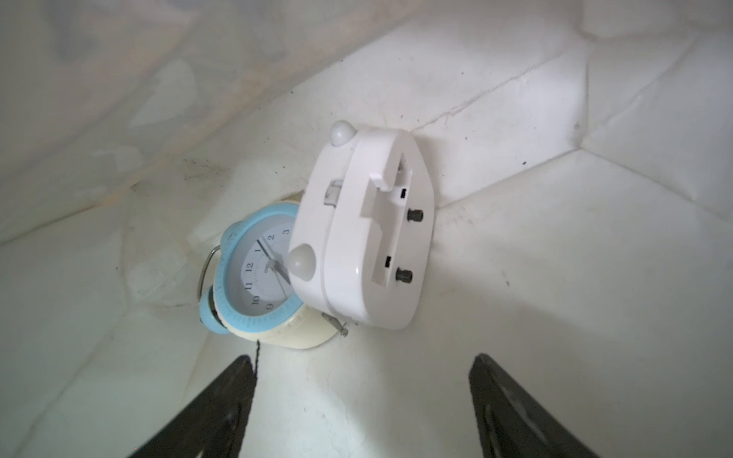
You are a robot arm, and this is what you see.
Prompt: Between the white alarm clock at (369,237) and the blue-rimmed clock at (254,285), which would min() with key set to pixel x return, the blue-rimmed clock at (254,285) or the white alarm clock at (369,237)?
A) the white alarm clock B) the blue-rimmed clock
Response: B

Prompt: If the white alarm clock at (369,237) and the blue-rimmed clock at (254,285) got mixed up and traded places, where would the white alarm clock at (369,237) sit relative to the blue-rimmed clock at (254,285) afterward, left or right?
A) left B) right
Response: A

